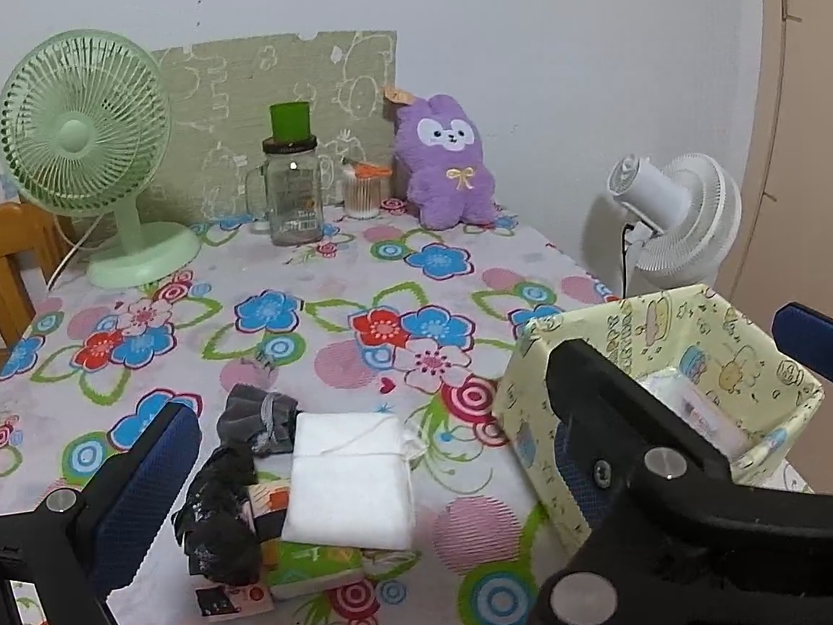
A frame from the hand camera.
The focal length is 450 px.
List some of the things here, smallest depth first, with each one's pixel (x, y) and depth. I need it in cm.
- white folded cloth: [350, 483], 22.4 cm
- dark gray folded cloth: [262, 421], 28.7 cm
- glass mason jar: [290, 172], 55.0 cm
- purple plush toy: [440, 148], 62.1 cm
- cotton swab container: [364, 185], 64.3 cm
- white electric fan: [687, 211], 68.7 cm

